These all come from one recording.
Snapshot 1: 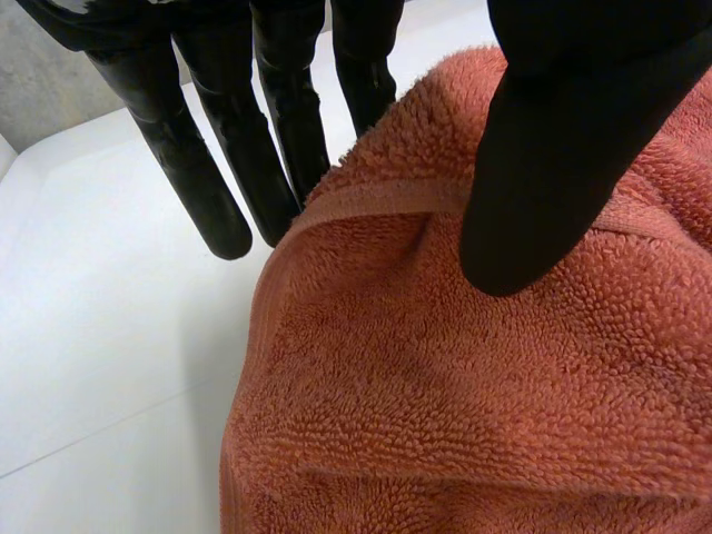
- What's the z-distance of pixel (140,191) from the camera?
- 37.3 centimetres.
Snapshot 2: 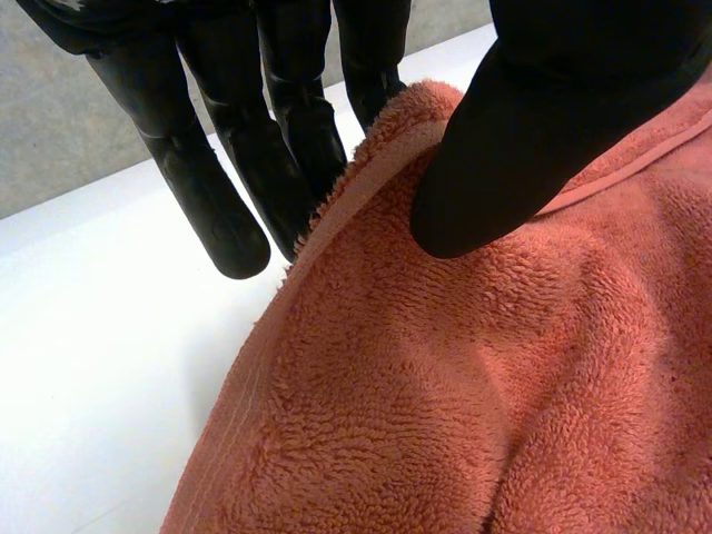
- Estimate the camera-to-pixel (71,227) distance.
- 46.5 centimetres.
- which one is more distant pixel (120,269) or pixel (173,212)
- Pixel (173,212).
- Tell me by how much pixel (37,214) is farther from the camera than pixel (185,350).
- 26.6 centimetres.
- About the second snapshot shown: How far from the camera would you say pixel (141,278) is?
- 34.4 centimetres.
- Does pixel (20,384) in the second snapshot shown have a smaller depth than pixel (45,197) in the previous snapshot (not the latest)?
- Yes.
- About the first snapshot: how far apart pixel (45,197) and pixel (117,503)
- 35.6 centimetres.
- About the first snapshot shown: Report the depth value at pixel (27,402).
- 23.1 centimetres.
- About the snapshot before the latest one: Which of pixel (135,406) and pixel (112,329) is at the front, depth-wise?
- Pixel (135,406).
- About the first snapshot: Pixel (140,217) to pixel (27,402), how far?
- 15.8 centimetres.
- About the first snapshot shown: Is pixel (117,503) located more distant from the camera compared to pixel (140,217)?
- No.
